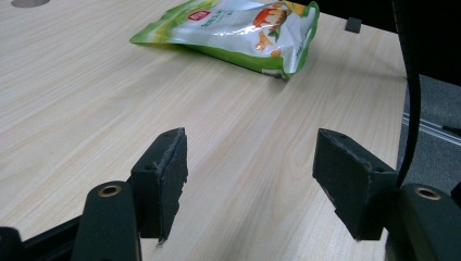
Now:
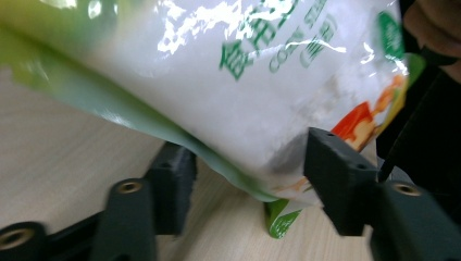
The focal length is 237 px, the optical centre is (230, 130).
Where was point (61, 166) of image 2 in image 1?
[159, 98]
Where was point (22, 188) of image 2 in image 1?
[145, 108]
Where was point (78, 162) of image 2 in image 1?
[167, 95]
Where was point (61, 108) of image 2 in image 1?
[153, 73]
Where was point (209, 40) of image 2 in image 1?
out of view
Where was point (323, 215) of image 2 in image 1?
[339, 108]
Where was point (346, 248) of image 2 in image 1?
[360, 126]
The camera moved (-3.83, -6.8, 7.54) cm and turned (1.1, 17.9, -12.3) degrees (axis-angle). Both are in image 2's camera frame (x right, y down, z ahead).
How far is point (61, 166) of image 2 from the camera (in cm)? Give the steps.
Same point in image 1: (159, 98)
Lens distortion: small
Without the rotation = (159, 98) rotated by (-1.1, -17.9, 12.3) degrees = (78, 73)
Parallax in y = 73 − 166 = -93 px
Pixels from centre = 73 − 130 = -57 px
Depth = (focal length × move down − pixels from centre × move ahead) / parallax = (237 × (-6.8) − (-57) × 7.54) / (-93) = (-1611.6 − (-429.78)) / (-93) = -1181.82 / (-93) = 12.7 cm
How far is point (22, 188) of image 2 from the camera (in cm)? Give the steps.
Same point in image 1: (145, 108)
Lens distortion: small
Without the rotation = (145, 108) rotated by (-1.1, -17.9, 12.3) degrees = (56, 79)
Parallax in y = 79 − 188 = -109 px
Pixels from centre = 79 − 130 = -51 px
Depth = (focal length × move down − pixels from centre × move ahead) / parallax = (237 × (-6.8) − (-51) × 7.54) / (-109) = (-1611.6 − (-384.54)) / (-109) = -1227.06 / (-109) = 11.3 cm
